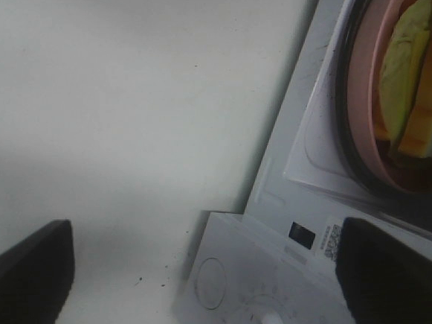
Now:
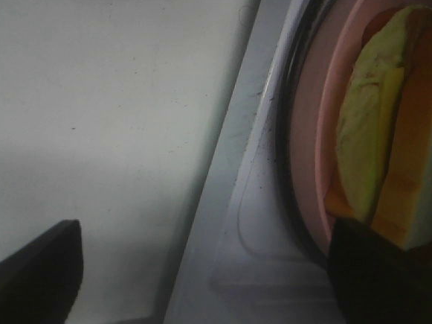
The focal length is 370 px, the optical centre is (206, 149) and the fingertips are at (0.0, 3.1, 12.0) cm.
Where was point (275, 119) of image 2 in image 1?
[336, 66]
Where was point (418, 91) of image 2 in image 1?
out of view
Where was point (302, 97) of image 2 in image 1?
[360, 45]
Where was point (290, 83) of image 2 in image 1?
[348, 39]
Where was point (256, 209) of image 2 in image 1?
[317, 133]
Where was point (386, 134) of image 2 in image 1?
[415, 79]
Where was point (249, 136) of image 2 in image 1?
[317, 76]
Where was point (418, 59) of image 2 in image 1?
out of view
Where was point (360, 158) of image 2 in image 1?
[396, 95]
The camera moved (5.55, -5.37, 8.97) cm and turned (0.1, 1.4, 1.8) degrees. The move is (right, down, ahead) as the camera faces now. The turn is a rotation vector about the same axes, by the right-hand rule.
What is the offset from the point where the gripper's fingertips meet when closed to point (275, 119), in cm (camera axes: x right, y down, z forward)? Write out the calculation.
In image 1: (336, 66)
Lens distortion: small
Without the rotation = (336, 66) rotated by (-0.1, -1.4, -1.8) degrees = (323, 63)
Disparity in y = 63 - 119 = -56 px
Pixels from centre = 63 - 149 = -86 px
Depth = (focal length · move down - pixels from centre · move ahead) / disparity = (370 · (-5.37) - (-86) · 8.97) / (-56) = (-1986.9 - (-771.42)) / (-56) = -1215.48 / (-56) = 21.7 cm
Right of the camera = (x - centre x) · depth / focal length = (275 - 206) · 21.7 / 370 = 4.0 cm
Down from the camera = (y - centre y) · depth / focal length = (119 - 149) · 21.7 / 370 = -1.8 cm
Offset = (right, down, depth) - fingertips = (4.0, -1.8, 21.7) - (0.0, 3.1, 12.0) = (4.0, -4.9, 9.7) cm
Between the fingers? no
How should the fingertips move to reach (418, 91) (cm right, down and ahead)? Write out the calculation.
In image 1: out of view, so can't triangulate
Depth by eye ≈ 21.4 cm
Right of the camera ≈ 12.1 cm
Down from the camera ≈ -3.3 cm
Offset = (right, down, depth) - fingertips = (12.1, -3.3, 21.4) - (0.0, 3.1, 12.0) = (12.1, -6.4, 9.4) cm
Between the fingers? no
